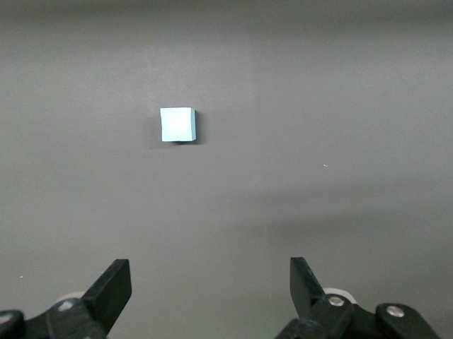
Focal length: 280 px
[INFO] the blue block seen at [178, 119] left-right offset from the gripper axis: 8.4 cm left
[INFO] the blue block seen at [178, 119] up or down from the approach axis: up
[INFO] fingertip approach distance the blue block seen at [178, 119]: 36.1 cm
